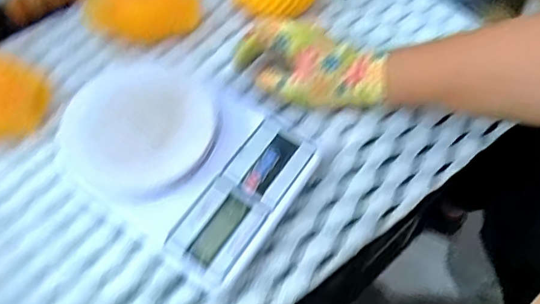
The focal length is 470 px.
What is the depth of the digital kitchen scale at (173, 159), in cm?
42.5
